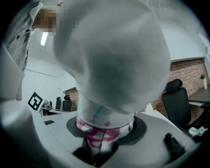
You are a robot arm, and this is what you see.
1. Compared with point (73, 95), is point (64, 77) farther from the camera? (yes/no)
Yes.
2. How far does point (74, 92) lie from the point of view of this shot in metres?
It's about 1.56 meters away.
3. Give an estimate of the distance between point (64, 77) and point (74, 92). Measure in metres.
Straight line: 1.25 meters.
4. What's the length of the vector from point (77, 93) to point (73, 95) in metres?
The distance is about 0.32 meters.
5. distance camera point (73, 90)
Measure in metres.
It's about 1.60 meters away.
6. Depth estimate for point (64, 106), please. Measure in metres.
Roughly 1.29 meters.
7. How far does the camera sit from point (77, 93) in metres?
I'd say 1.45 meters.
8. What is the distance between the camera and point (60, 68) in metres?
2.16 meters from the camera.
